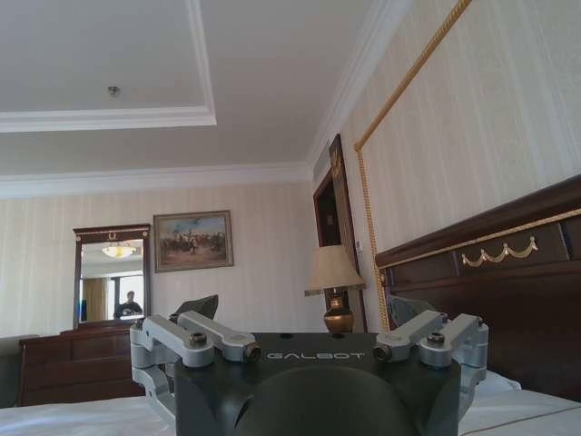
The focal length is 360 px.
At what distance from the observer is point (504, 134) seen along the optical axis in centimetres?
112.8

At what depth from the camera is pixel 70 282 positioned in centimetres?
346.9

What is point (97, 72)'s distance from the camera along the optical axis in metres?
2.39

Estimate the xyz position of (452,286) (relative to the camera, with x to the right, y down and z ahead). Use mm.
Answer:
(656, 263, 1398)

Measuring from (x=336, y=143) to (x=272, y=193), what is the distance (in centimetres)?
120.9

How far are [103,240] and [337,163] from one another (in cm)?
243.1

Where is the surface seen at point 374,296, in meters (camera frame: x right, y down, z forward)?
(0.580, 0.504, 2.340)

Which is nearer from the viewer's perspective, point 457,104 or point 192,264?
point 457,104

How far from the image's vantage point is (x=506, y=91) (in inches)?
43.65

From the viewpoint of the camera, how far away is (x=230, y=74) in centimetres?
239.7

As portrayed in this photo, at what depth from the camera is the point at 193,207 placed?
378.8 cm

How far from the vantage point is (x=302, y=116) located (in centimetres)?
303.6

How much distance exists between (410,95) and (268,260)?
2420 mm

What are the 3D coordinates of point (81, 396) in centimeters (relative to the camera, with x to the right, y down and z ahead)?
(-164.9, 142.0, 283.2)

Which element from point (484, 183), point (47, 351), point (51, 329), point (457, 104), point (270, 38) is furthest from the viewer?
point (51, 329)

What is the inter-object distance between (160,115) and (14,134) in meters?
1.15

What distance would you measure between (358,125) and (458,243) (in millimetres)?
1362

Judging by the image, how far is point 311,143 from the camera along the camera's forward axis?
3.58 metres

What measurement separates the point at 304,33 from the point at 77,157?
8.079 feet

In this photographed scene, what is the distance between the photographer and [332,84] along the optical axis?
8.579 feet

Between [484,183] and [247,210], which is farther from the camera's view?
[247,210]

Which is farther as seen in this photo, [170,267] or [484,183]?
[170,267]

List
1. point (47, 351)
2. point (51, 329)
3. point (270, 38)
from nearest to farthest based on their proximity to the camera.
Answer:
point (270, 38), point (47, 351), point (51, 329)
